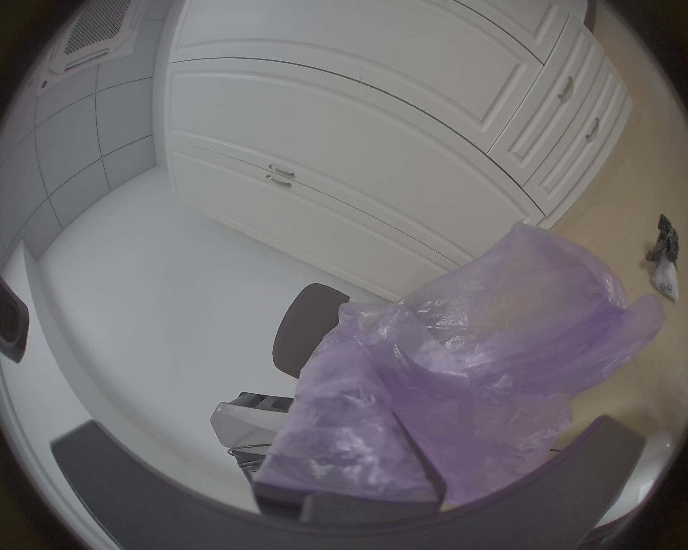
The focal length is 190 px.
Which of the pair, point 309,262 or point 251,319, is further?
point 309,262

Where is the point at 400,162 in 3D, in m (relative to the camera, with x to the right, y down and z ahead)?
(0.184, -0.364, 0.528)

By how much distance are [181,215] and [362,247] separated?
3.582 ft

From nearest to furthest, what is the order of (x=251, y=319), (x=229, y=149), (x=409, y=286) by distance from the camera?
1. (x=229, y=149)
2. (x=251, y=319)
3. (x=409, y=286)

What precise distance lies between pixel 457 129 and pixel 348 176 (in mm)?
385

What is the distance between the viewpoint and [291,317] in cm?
71.1

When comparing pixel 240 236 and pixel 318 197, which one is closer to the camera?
pixel 318 197

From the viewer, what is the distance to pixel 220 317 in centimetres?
75.0

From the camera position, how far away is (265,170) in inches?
25.18

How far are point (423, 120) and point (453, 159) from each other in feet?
0.503

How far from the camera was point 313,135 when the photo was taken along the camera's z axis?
52.2 cm

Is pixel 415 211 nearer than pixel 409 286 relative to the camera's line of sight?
Yes

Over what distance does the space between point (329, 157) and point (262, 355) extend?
832 millimetres

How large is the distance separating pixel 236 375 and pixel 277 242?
651 mm

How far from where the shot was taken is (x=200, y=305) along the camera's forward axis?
739 mm

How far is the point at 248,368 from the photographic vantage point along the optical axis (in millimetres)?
699

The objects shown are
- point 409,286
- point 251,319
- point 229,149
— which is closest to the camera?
point 229,149

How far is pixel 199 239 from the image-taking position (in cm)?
85.2

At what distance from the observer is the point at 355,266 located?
2.935ft

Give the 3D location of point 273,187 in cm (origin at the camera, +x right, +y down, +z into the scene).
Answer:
(-28.8, -36.1, 69.0)

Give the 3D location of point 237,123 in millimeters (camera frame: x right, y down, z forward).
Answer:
(-401, -573, 514)

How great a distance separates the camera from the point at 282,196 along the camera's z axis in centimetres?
70.9

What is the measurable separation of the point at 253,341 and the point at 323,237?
1.835 ft
